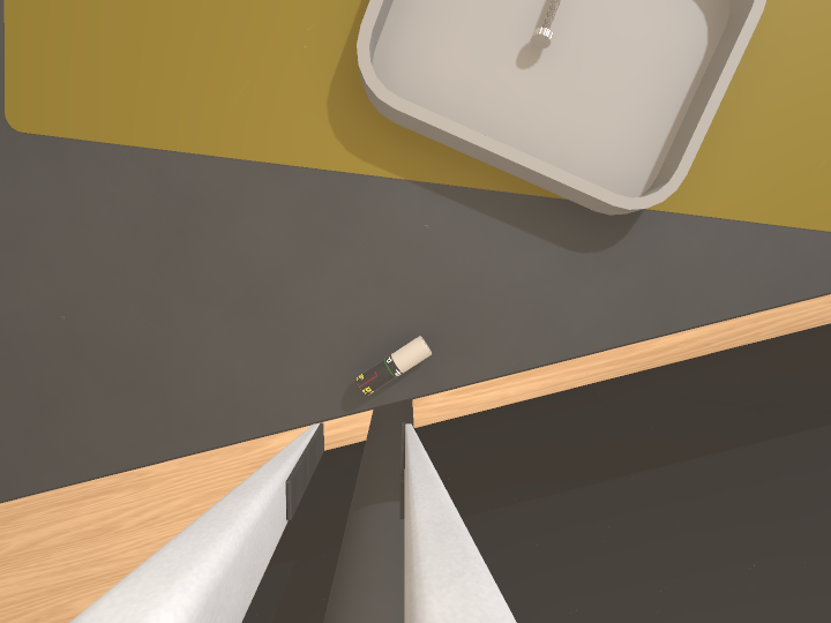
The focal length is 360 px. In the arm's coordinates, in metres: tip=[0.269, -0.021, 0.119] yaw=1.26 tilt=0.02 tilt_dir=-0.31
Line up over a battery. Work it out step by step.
Battery: at (394, 366)
Going straight down, the gripper lands at: (383, 355)
Error right in the image ≈ 0.007 m
Error up in the image ≈ -0.003 m
Image right, in the arm's axes = (cos(yaw), sin(yaw)) = (cos(1.26), sin(1.26)) = (0.306, 0.952)
Image up, in the arm's axes = (-sin(yaw), cos(yaw)) = (-0.952, 0.306)
Move = error right × image right + error up × image up = 0.007 × (0.306, 0.952) + (-0.003) × (-0.952, 0.306) = (0.005, 0.006) m
Goal = tip + move = (0.269, -0.021) + (0.005, 0.006) = (0.274, -0.015) m
Distance to move = √(0.005² + 0.006²) = 0.008 m
Already lined up (within 0.02 m)? 0.008 < 0.02, so yes
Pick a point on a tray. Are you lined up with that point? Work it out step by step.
Tray: at (563, 97)
Going straight down, the gripper lands at: (383, 355)
Error right in the image ≈ 0.112 m
Error up in the image ≈ 0.165 m
Image right, in the arm's axes = (cos(yaw), sin(yaw)) = (cos(1.26), sin(1.26)) = (0.306, 0.952)
Image up, in the arm's axes = (-sin(yaw), cos(yaw)) = (-0.952, 0.306)
Move = error right × image right + error up × image up = 0.112 × (0.306, 0.952) + 0.165 × (-0.952, 0.306) = (-0.123, 0.157) m
Goal = tip + move = (0.269, -0.021) + (-0.123, 0.157) = (0.146, 0.136) m
Distance to move = √((-0.123)² + 0.157²) = 0.199 m
Lined up (within 0.02 m)? 0.199 ≥ 0.02, so no
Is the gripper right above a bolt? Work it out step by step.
Bolt: at (543, 34)
Going straight down, the gripper lands at: (383, 355)
Error right in the image ≈ 0.092 m
Error up in the image ≈ 0.193 m
Image right, in the arm's axes = (cos(yaw), sin(yaw)) = (cos(1.26), sin(1.26)) = (0.306, 0.952)
Image up, in the arm's axes = (-sin(yaw), cos(yaw)) = (-0.952, 0.306)
Move = error right × image right + error up × image up = 0.092 × (0.306, 0.952) + 0.193 × (-0.952, 0.306) = (-0.156, 0.147) m
Goal = tip + move = (0.269, -0.021) + (-0.156, 0.147) = (0.113, 0.126) m
Distance to move = √((-0.156)² + 0.147²) = 0.214 m
Lined up (within 0.02 m)? 0.214 ≥ 0.02, so no
